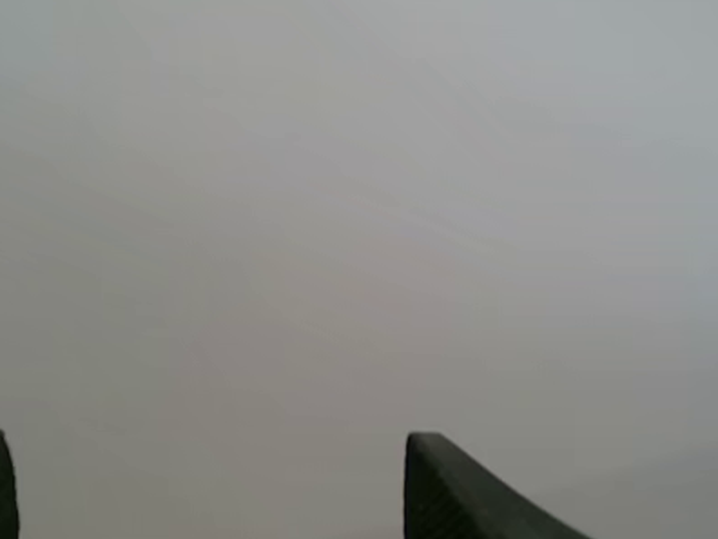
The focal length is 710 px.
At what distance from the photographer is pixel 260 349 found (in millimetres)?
484

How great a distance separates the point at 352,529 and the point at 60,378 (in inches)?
9.31

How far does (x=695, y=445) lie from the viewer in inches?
19.53

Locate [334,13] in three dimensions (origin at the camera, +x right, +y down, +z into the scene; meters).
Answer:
(-0.016, -0.164, 0.450)

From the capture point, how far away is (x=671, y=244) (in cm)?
47.6

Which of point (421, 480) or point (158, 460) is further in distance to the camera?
point (158, 460)

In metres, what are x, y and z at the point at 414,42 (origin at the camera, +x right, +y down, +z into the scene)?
(0.034, -0.145, 0.454)

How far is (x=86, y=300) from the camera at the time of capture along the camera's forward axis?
1.564 ft

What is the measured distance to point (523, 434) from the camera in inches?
19.46

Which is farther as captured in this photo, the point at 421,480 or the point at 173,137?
the point at 173,137

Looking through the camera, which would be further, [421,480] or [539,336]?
[539,336]

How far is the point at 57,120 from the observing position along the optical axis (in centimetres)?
45.5

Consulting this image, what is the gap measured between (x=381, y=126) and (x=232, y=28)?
0.379 feet

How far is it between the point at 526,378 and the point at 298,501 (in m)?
0.183

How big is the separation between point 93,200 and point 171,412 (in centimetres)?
15.9

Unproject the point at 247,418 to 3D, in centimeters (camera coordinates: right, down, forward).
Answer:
(-8.0, 10.5, 49.2)

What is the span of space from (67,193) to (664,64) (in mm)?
398

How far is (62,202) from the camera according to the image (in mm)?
465

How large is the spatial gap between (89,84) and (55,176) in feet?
0.220

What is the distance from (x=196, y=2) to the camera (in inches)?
17.56

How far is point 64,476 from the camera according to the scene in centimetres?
49.9
